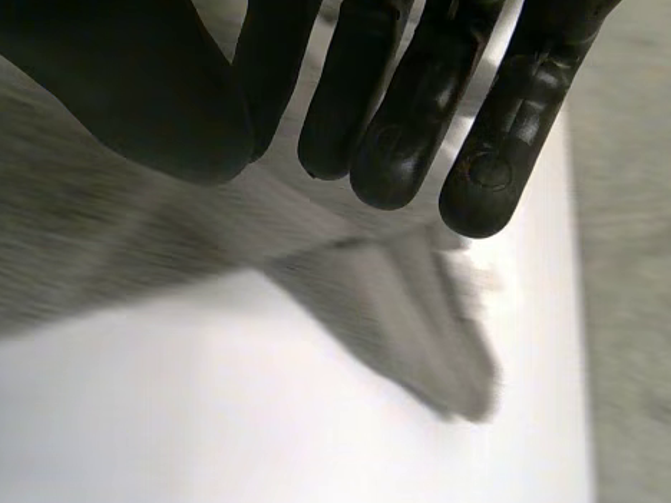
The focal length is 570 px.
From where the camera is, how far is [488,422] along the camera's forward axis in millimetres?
415

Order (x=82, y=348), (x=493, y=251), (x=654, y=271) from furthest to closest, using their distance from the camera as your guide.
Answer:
(x=654, y=271) > (x=493, y=251) > (x=82, y=348)

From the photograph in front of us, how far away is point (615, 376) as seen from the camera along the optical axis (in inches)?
24.60

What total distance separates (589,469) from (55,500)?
0.574m

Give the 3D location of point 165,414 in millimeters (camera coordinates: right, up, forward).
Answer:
(-64, -61, 211)

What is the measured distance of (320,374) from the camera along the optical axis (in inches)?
10.61

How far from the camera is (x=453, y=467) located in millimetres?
365

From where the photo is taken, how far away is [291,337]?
0.843 feet

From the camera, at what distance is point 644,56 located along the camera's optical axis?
675 millimetres

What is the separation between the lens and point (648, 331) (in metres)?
0.615

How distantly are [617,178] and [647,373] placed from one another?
219mm

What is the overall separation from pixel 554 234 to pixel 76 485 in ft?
1.786

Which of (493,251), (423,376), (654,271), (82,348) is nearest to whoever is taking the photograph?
(82,348)

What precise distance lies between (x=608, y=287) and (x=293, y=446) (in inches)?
20.13

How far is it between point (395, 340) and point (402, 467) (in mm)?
72

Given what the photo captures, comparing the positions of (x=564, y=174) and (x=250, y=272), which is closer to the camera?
(x=250, y=272)

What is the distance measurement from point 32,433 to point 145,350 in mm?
45

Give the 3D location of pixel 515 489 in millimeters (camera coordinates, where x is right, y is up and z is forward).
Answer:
(135, -179, 441)

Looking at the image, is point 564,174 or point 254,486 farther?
point 564,174

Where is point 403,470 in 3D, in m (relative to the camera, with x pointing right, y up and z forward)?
(0.037, -0.120, 0.319)

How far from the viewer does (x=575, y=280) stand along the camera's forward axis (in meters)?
0.656

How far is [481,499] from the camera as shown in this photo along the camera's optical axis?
392 mm

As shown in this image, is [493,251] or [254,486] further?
[493,251]
